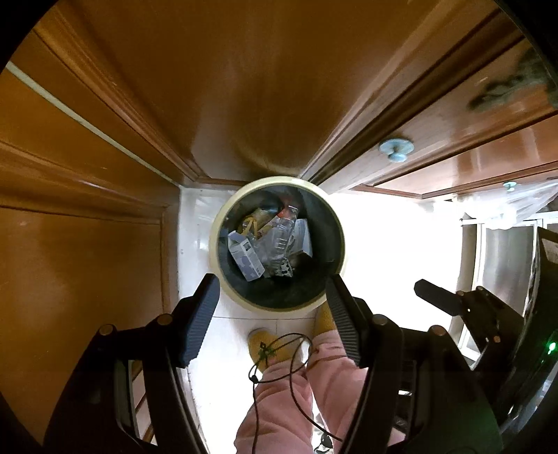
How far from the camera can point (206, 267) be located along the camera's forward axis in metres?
0.614

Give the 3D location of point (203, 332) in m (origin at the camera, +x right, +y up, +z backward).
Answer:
(-0.034, -0.051, -0.086)

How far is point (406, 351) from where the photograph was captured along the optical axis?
0.196ft

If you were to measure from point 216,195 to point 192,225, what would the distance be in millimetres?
117

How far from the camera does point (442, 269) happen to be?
26.27 inches

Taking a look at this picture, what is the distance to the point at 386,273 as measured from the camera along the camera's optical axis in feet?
2.123

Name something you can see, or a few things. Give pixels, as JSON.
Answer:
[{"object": "clear plastic bottle", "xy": [283, 234]}, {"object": "black-and-white patterned wrapper", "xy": [284, 269]}, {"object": "white-and-blue carton", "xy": [246, 260]}]

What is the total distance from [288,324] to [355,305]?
2.056 ft

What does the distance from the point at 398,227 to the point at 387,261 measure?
0.402ft

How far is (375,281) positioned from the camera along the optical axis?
64.4cm

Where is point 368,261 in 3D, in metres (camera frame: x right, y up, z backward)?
(0.301, -0.127, -0.640)

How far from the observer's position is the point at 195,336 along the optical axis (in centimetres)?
7.6

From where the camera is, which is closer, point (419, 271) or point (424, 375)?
point (424, 375)

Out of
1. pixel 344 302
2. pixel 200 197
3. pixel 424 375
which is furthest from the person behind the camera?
pixel 200 197

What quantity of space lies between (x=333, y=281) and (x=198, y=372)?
78.8 cm

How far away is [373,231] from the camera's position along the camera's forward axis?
2.106 feet

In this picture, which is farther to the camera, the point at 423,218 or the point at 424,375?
the point at 423,218

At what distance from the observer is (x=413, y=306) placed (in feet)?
2.166
